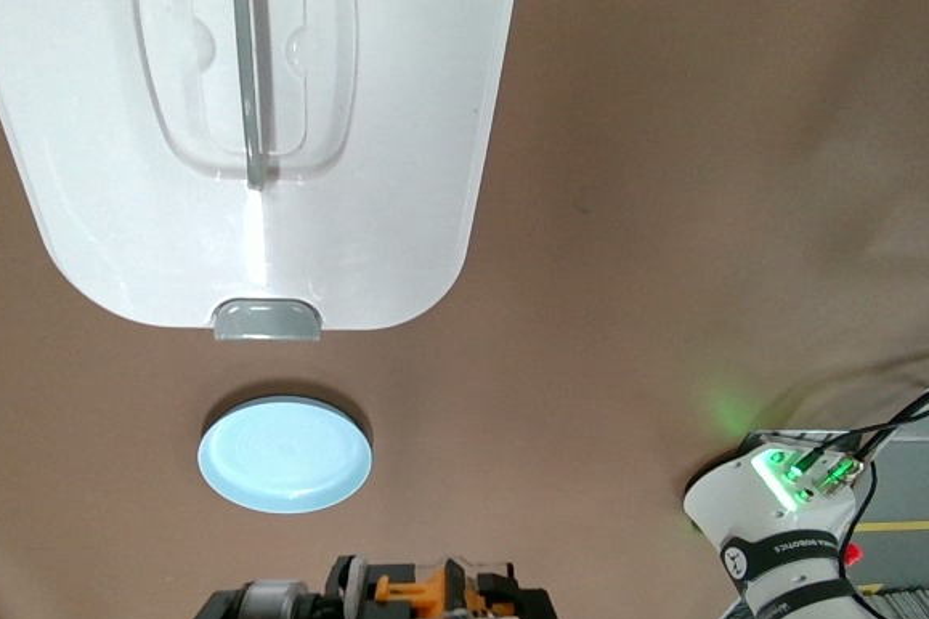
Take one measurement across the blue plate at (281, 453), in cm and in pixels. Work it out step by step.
Actual span ~ 18.5 cm
Edge pixels: (199, 454), (371, 454)
Span in pixels = 371 - 199 = 172 px
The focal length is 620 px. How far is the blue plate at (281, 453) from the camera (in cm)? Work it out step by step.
Depth = focal length * actual span / span in pixels = 620 * 18.5 / 172 = 66.7 cm
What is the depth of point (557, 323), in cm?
61.9
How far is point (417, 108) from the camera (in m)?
0.313
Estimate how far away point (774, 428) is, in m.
0.781
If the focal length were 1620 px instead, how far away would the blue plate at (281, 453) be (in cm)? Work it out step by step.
Depth = focal length * actual span / span in pixels = 1620 * 18.5 / 172 = 174.2 cm
